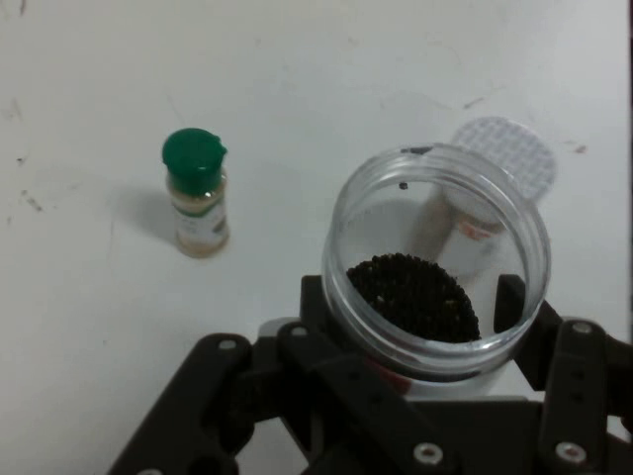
[request] Set the gripper width for the jar near (x=194, y=153): how wide is it? I need it in millimetres. Leave out the unit.
[reply] 33
[request] The jar near (x=194, y=153) is how far from the camera? I need it in millimetres. Leave out the unit.
[reply] 356
